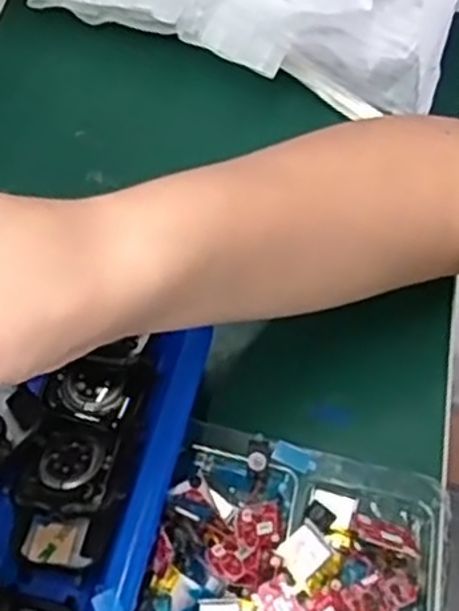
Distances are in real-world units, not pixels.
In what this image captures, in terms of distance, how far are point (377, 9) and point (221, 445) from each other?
243 millimetres

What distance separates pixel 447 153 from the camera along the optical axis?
32.4 cm

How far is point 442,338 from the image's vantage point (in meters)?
0.38

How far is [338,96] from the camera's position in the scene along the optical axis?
1.470ft

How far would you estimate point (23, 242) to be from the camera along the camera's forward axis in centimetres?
19.6

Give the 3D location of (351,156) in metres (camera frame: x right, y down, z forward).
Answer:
(0.044, -0.054, 0.297)

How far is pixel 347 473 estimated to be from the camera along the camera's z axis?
1.118ft

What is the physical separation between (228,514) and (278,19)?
242 mm

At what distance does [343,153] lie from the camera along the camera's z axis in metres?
0.30

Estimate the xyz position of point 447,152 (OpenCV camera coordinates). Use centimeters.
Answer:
(8.7, -6.1, 32.5)

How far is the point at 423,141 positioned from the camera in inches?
12.65

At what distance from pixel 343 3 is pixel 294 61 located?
4.0cm

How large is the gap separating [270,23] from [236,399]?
0.19m

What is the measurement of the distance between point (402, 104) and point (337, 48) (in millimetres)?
47

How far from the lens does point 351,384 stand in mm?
372

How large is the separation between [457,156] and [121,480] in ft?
0.59

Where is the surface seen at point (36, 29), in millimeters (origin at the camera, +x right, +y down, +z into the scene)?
(-114, -163, 477)

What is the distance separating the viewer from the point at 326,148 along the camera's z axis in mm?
296
